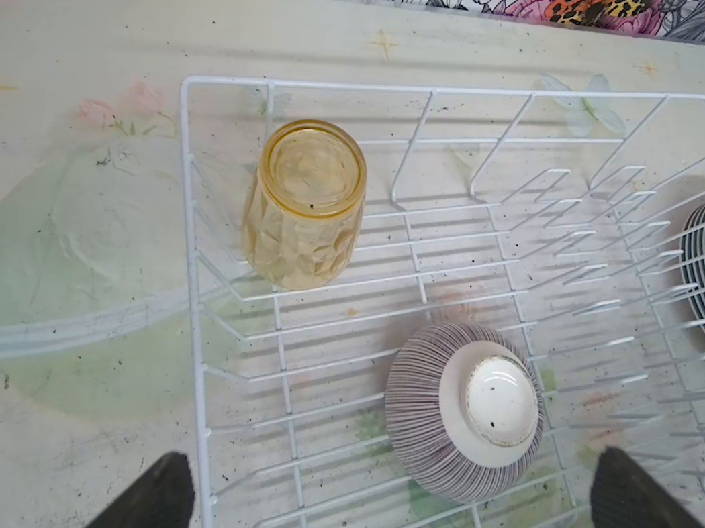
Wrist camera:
Which way, up or down in the image, would the bowl at pixel (462,394) have to slide to end up at the dish rack at pixel (526,221)?
A. down B. up
=> B
Based on the image, is the bowl at pixel (462,394) more than 2 inches across?
A. Yes B. No
=> A
Suppose the bowl at pixel (462,394) doesn't move. Would the dish rack at pixel (526,221) have to travel farther from the camera or closer to the camera to reach it?
A. farther B. closer
=> B
Horizontally speaking, does the dish rack at pixel (526,221) need to move left or right to be in the middle of the image?
A. left B. right
=> A
